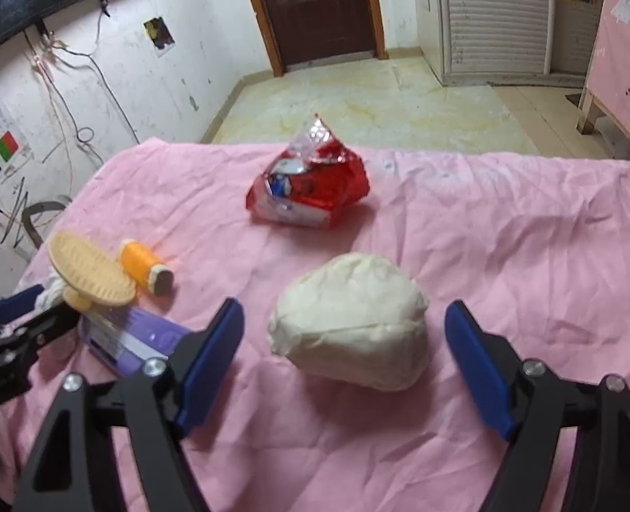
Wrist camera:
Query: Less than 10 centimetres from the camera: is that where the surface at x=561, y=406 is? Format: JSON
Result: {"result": true}
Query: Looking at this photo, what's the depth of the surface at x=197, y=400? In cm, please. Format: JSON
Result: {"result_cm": 7.5}
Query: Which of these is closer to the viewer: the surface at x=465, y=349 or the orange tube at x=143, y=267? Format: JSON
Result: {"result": "surface at x=465, y=349"}
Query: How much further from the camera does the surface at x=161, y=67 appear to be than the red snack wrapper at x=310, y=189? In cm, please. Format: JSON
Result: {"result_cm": 112.9}
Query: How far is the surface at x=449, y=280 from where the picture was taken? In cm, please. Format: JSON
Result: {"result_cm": 12.6}
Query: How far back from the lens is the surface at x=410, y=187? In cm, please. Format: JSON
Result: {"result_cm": 15.8}
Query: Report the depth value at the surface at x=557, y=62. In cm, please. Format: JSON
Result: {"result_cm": 125.9}
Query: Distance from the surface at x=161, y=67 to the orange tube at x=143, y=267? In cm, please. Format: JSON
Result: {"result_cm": 164.9}
